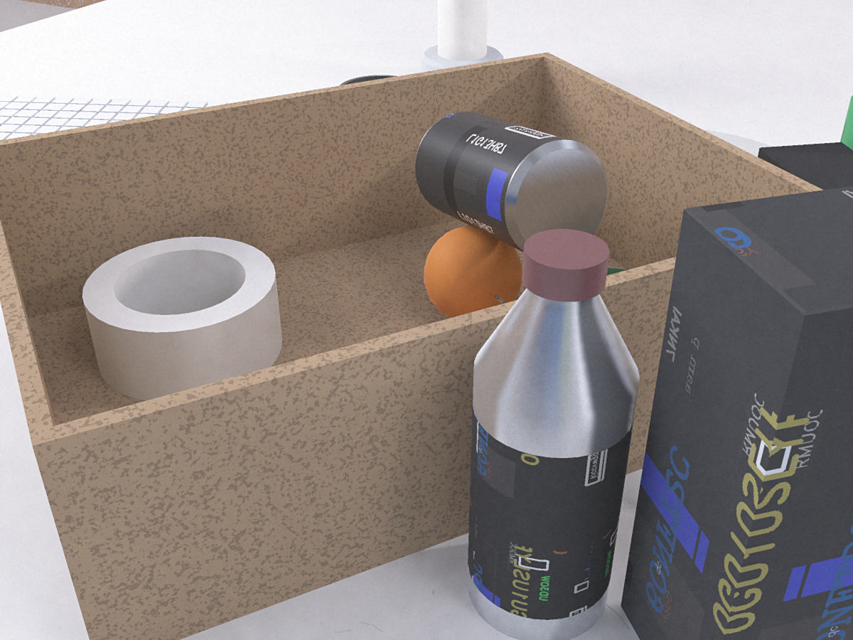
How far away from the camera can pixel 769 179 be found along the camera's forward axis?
0.521 m

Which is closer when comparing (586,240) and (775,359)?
(775,359)

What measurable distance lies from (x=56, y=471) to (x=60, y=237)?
298 millimetres

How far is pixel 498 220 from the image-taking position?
51.1cm

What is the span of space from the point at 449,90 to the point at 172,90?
1.418 feet

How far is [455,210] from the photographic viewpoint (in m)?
0.564

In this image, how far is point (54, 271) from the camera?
0.606 metres

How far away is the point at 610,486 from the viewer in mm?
365

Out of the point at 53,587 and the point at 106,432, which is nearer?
the point at 106,432

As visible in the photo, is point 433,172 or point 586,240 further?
point 433,172

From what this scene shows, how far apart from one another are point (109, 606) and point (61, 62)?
853 mm

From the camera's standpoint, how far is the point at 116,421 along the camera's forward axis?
338 mm

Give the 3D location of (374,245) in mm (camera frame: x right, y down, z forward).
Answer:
(-38, -54, 695)

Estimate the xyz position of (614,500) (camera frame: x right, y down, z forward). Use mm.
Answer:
(74, 71, 372)

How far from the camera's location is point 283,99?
24.36 inches

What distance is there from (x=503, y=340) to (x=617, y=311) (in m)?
0.098

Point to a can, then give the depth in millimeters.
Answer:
[510, 178], 498 millimeters

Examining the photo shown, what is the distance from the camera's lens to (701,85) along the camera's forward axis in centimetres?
99.8
